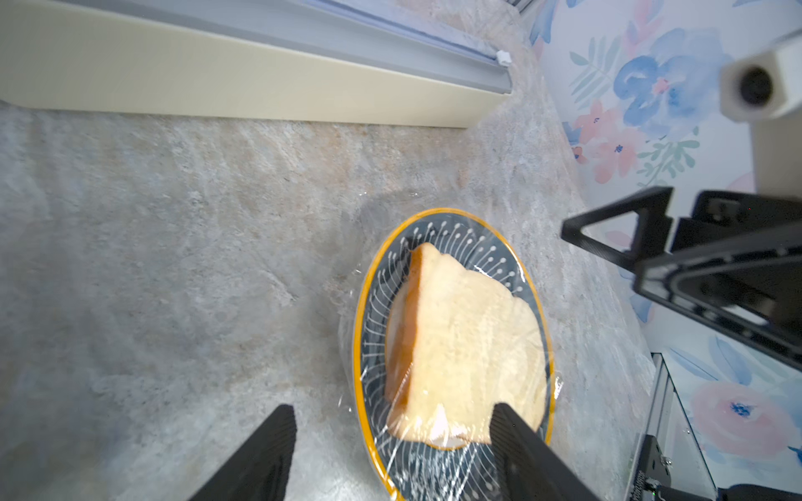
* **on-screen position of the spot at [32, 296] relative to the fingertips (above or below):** above
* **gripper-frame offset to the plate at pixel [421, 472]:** 1.5 cm to the right, then 9.3 cm down, then 3.0 cm forward
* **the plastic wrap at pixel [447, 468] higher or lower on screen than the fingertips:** lower
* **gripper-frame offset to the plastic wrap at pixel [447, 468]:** 3.3 cm to the right, then 10.7 cm down, then 4.0 cm forward
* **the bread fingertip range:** 10.0 cm
